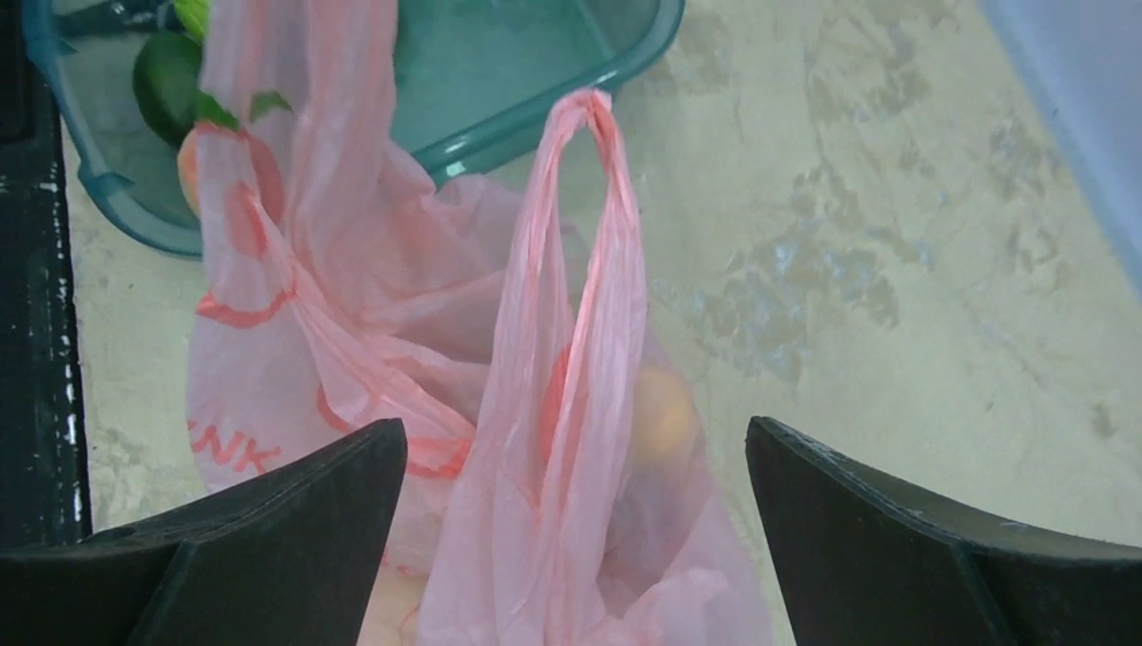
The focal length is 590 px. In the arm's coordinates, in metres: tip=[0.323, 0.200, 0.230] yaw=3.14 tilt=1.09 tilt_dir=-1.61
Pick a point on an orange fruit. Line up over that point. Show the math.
Orange fruit: pixel (665, 419)
Spot straight below the gripper: (555, 472)
Gap right in the image ≈ 0.070 m
Gap up in the image ≈ 0.033 m
Image right, in the arm's axes = (cos(yaw), sin(yaw)) = (cos(3.14), sin(3.14)) = (-1.000, 0.002)
Image up, in the arm's axes = (-sin(yaw), cos(yaw)) = (-0.002, -1.000)
Move = gap right × image right + gap up × image up = 0.070 × (-1.000, 0.002) + 0.033 × (-0.002, -1.000) = (-0.070, -0.033) m
Goal = tip + move = (0.323, 0.200) + (-0.070, -0.033) = (0.253, 0.167) m
Length of the move = √((-0.070)² + (-0.033)²) = 0.077 m
Lined up before the move (within 0.02 m)? 0.077 ≥ 0.02, so no
